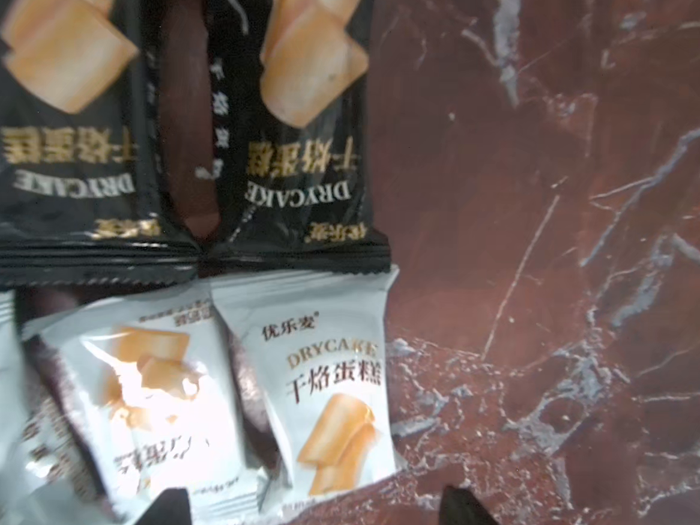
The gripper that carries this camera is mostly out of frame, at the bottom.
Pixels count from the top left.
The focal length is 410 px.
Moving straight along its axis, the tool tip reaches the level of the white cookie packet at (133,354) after 2.9 cm.
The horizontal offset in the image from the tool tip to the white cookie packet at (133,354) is 5.1 cm to the left.
